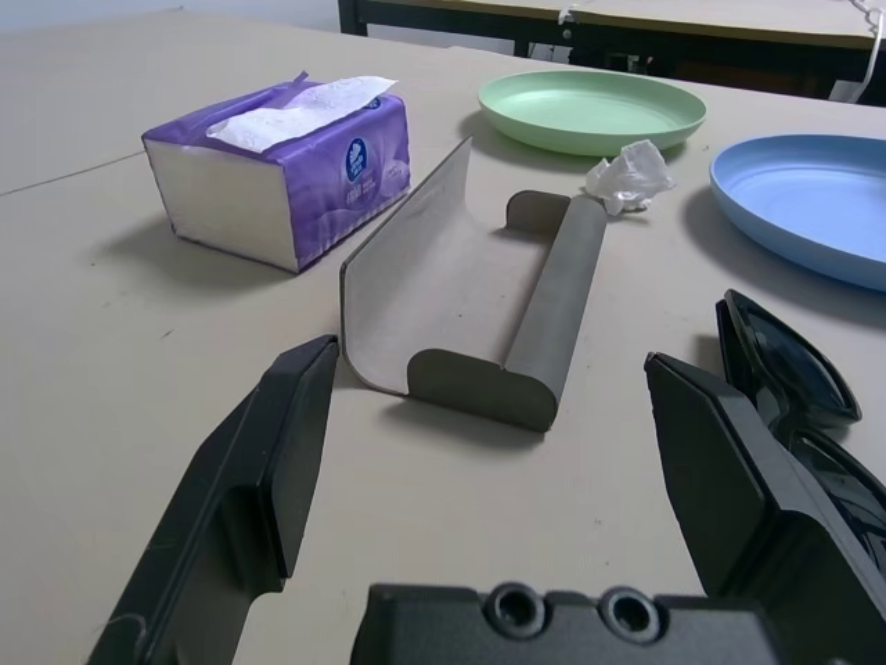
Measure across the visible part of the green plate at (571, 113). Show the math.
True span ~ 19.4 cm
Edges: (486, 113), (705, 113)
Span in the image = 705 - 486 = 219 px
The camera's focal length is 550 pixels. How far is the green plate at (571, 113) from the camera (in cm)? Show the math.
Distance = focal length * true span / span in the image = 550 * 19.4 / 219 = 48.7 cm
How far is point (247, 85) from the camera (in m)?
0.574
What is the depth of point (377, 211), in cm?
34.4
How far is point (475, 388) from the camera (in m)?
0.208
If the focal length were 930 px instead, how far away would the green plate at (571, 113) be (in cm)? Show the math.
Distance = focal length * true span / span in the image = 930 * 19.4 / 219 = 82.4 cm
